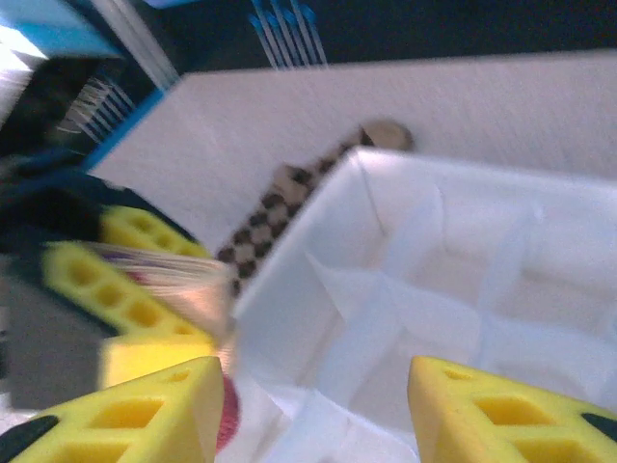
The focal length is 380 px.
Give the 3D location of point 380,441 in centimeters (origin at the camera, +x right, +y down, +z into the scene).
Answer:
(4.9, 14.5, 26.3)

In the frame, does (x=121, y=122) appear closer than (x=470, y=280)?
No

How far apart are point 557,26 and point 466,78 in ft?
0.33

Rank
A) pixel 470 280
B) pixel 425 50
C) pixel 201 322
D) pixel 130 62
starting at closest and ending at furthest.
1. pixel 201 322
2. pixel 470 280
3. pixel 425 50
4. pixel 130 62

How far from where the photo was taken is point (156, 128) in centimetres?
70.7

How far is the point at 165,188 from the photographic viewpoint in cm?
56.7

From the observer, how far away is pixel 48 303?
104 millimetres

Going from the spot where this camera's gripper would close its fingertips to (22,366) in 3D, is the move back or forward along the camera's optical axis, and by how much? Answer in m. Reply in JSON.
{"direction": "forward", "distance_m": 0.020}

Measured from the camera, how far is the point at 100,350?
10.9 centimetres

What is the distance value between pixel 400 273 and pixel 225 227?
0.839ft

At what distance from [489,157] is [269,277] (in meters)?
0.26

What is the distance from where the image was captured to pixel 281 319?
10.72 inches

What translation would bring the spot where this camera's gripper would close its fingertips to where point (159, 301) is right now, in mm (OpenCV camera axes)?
(-53, -12, 36)

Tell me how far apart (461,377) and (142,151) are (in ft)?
2.31

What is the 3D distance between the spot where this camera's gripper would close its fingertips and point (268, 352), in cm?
18.6

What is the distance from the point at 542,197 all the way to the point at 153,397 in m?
0.23

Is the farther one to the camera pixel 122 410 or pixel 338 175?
pixel 338 175

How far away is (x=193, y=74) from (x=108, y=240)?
2.503 ft

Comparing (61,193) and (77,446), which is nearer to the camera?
(77,446)

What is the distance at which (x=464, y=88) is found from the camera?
0.46 m

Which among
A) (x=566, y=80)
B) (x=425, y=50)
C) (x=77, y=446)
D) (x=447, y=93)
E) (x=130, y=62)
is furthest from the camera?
(x=130, y=62)

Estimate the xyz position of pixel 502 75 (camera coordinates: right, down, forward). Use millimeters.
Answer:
(228, -189, 443)

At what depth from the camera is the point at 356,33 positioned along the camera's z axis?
0.54m

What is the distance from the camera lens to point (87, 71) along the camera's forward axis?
0.12 meters

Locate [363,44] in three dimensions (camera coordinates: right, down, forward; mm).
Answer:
(79, -279, 549)

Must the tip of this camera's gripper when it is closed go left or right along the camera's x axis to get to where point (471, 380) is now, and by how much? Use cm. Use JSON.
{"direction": "right", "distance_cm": 3.1}

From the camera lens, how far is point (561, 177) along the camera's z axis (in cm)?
21.3
